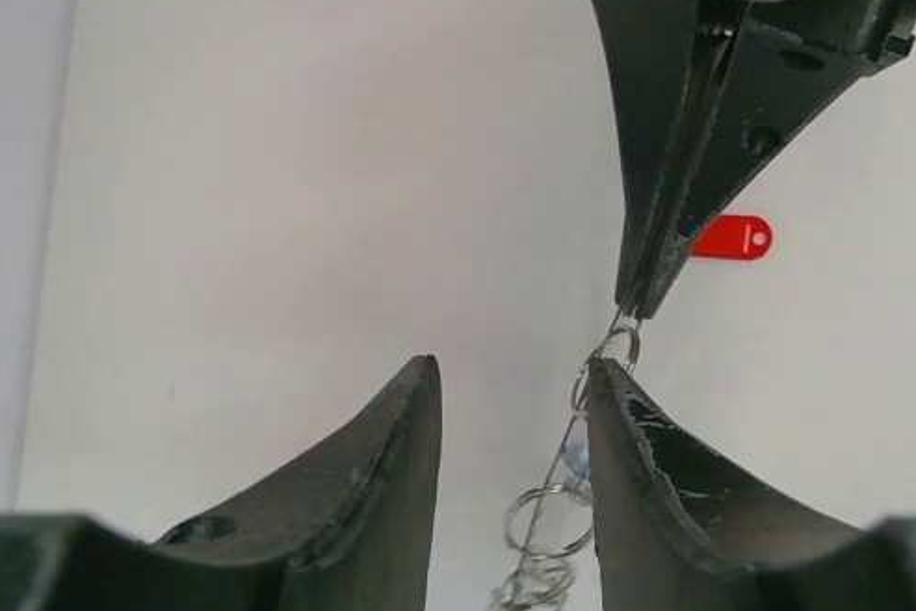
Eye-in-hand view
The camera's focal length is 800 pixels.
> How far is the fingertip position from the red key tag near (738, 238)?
0.27 meters
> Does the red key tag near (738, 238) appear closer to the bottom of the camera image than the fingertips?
no
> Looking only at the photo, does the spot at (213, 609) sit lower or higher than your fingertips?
lower
